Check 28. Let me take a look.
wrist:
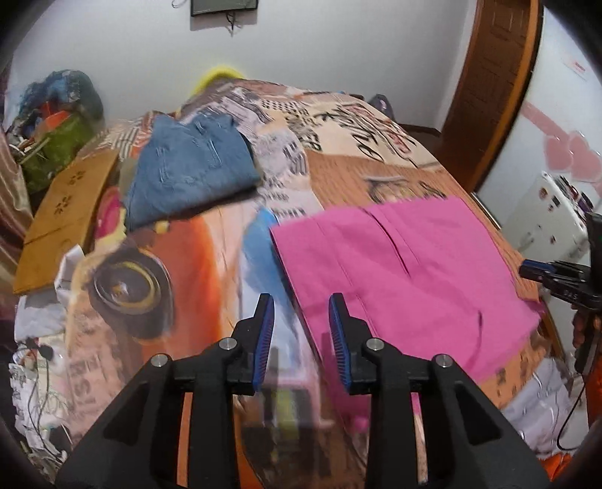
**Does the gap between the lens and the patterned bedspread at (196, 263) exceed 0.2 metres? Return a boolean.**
true

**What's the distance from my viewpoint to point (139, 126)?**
about 0.705 metres

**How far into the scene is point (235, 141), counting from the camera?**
about 0.374 metres

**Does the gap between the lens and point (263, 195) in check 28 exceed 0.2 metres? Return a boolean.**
true

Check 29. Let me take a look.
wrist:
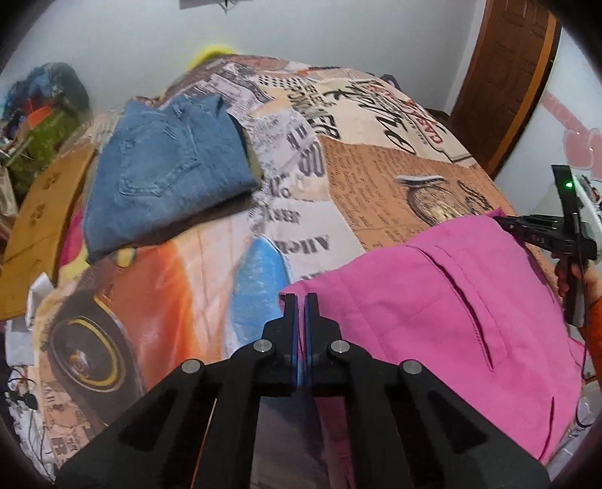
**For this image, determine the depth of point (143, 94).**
about 0.943 metres

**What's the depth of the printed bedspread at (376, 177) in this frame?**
about 0.272 metres

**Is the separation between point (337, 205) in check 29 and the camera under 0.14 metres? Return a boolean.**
false

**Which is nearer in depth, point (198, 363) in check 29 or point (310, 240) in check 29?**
point (198, 363) in check 29

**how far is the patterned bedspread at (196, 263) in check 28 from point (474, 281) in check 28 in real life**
about 0.308 metres

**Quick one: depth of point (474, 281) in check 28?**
about 0.177 metres

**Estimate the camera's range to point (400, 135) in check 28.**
about 0.527 metres

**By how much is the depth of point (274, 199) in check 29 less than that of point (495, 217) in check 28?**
0.864 metres

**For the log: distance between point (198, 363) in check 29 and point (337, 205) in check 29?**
about 0.192 metres

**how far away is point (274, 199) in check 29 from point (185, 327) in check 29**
about 0.138 metres

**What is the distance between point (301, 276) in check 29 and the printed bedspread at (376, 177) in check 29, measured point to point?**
about 0.180 metres

